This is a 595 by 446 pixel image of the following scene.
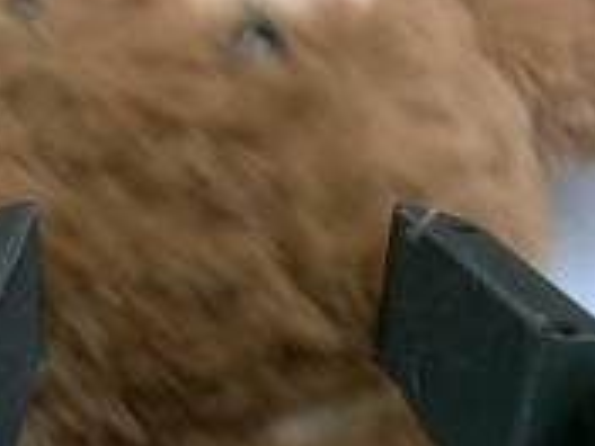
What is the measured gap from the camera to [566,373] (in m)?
0.07

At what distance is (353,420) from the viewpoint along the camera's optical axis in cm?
9.7

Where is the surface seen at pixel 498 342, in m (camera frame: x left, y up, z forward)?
(-0.019, -0.012, 0.077)

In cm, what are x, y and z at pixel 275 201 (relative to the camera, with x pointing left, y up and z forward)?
(0.3, 0.3, 9.3)

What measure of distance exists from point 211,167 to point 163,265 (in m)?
0.01

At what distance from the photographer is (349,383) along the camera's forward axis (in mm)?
97

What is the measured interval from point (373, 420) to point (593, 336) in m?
0.03

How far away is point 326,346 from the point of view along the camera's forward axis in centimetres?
9.5

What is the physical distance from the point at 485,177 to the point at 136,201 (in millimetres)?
48

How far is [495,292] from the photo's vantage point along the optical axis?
7.8 cm

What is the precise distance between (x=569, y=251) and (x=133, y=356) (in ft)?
0.54

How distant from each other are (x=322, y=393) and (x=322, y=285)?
0.01 metres

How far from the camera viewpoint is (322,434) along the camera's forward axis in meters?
0.10

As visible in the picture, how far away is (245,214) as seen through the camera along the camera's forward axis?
3.62 inches

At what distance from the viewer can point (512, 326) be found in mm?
76

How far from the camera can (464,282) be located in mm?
83

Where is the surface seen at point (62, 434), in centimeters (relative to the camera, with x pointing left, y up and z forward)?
(3.0, -2.7, 9.1)

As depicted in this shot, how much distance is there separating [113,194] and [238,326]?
0.075 feet
